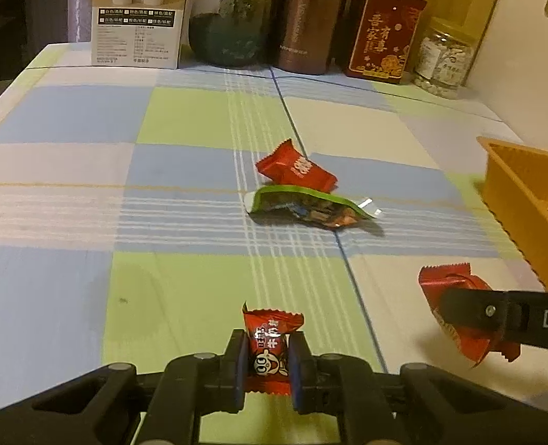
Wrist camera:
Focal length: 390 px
**Depth of the small red candy seen at column 270, row 347 from the viewer?**
5.6 inches

**dist the small red candy seen at column 270, row 347 to the surface at column 461, row 102?**
27.9 inches

**Depth estimate for the table seen at column 21, row 280, please.**
8.9 inches

**Compute the depth of the surface at column 521, row 90 in camera coordinates.**
24.0 inches

**What's the 3D distance the table seen at column 21, row 280 to the surface at column 46, row 66?**
16.5 inches

